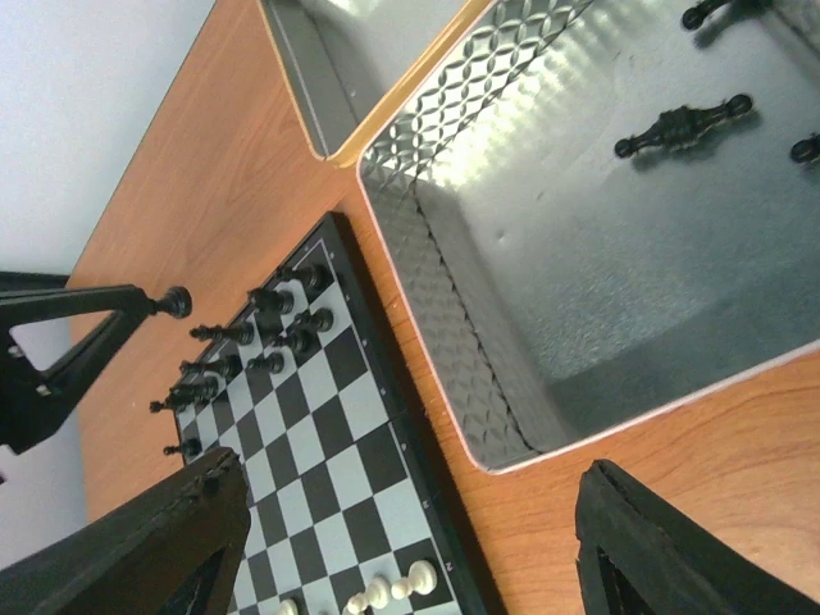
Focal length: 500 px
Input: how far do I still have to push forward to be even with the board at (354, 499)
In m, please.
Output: That'd be 0.141 m.
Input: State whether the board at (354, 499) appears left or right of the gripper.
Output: I'm going with left.
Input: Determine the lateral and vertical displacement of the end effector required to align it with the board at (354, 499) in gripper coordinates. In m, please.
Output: It's 0.037 m left and 0.169 m down.
